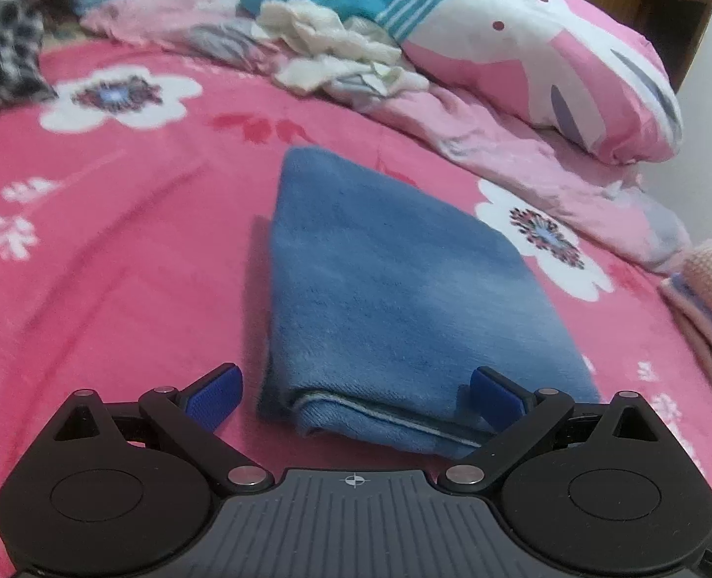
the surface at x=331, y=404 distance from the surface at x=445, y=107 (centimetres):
62.6
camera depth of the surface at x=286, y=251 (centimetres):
17.2
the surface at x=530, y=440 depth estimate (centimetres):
6.9
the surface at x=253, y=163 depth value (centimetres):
32.4
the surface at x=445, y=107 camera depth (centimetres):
59.5
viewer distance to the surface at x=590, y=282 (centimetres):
41.5
